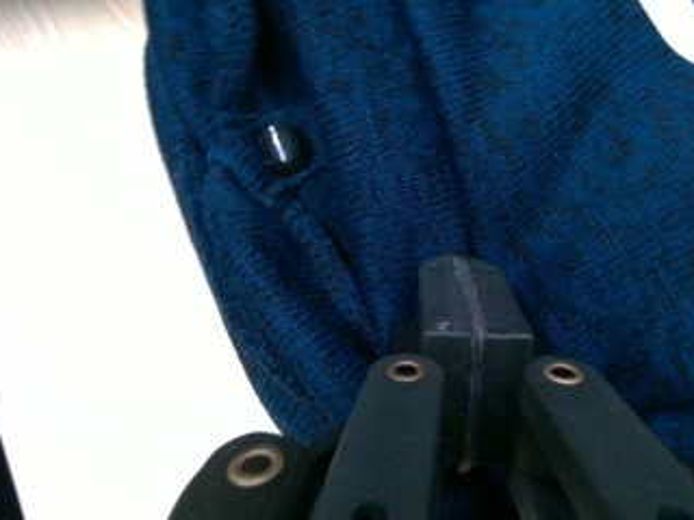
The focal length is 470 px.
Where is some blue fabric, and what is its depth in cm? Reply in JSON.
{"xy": [651, 178], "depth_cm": 10.2}
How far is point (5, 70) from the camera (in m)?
0.18
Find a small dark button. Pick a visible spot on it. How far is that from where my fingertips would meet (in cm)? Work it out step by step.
Where the fingertips would meet: at (446, 287), depth: about 11.2 cm
Small dark button: at (283, 144), depth: about 11.9 cm
Forward = object depth - fingertip depth = 11.9 - 11.2 = 0.7 cm
Right of the fingertips: about -4.1 cm
Down from the fingertips: about -3.6 cm
Total distance = sqrt(forward^2 + right^2 + down^2) = sqrt(0.7^2 + (-4.1)^2 + (-3.6)^2) = 5.5 cm
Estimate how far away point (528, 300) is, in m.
0.10
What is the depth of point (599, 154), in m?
0.11
